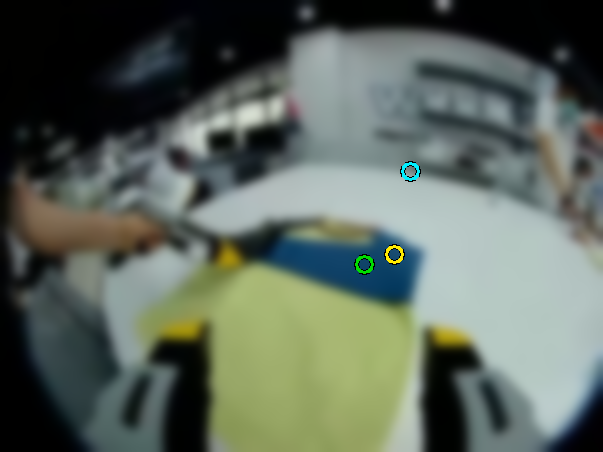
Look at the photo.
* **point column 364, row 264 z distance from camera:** 0.31 metres
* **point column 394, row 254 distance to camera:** 0.32 metres
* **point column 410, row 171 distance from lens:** 2.25 metres
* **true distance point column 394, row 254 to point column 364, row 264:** 0.06 metres
